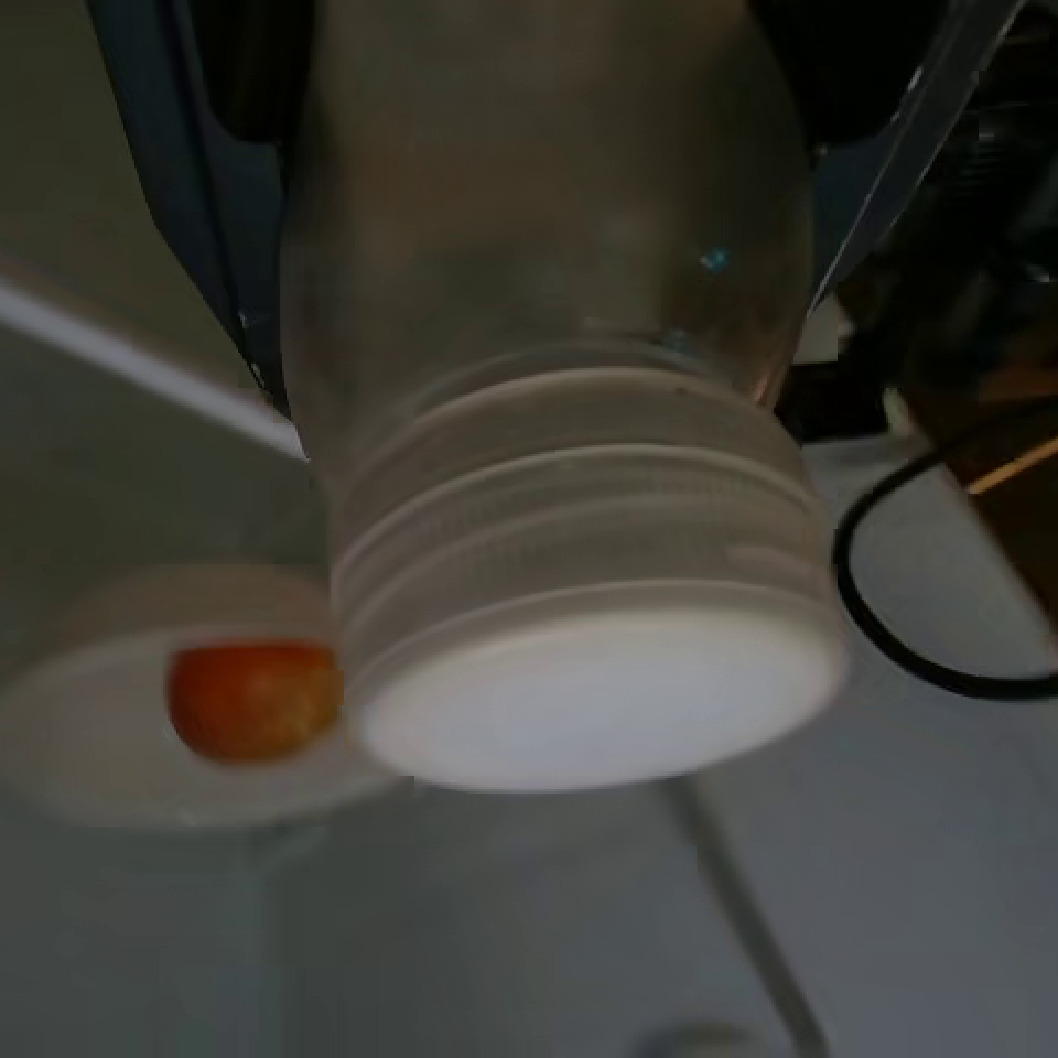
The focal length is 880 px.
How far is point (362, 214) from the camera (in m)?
0.069
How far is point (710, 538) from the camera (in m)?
0.061
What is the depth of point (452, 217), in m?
0.067
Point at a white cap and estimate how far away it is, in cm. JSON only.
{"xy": [587, 605], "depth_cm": 5.8}
